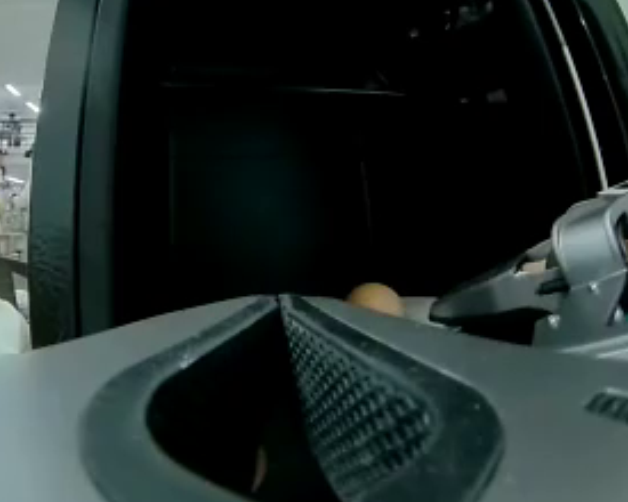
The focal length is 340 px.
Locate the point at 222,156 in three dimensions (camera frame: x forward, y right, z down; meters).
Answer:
(0.466, -0.130, -0.130)

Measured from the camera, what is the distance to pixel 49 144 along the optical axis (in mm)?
128

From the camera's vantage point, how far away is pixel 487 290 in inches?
8.61

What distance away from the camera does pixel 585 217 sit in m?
0.164

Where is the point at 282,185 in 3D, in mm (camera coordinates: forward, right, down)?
(499, -46, -93)

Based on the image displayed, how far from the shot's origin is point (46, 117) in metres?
0.126

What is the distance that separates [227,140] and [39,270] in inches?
14.78

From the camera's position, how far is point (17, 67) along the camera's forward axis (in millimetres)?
3765

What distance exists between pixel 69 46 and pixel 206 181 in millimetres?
338

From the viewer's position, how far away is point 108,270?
14.4 cm

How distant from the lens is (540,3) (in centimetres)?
23.2

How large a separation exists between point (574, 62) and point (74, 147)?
14.36 inches

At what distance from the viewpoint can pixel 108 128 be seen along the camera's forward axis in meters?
0.137

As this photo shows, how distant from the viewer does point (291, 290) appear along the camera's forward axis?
0.510 m

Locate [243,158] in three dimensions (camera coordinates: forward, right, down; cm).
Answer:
(47.7, -10.2, -13.0)
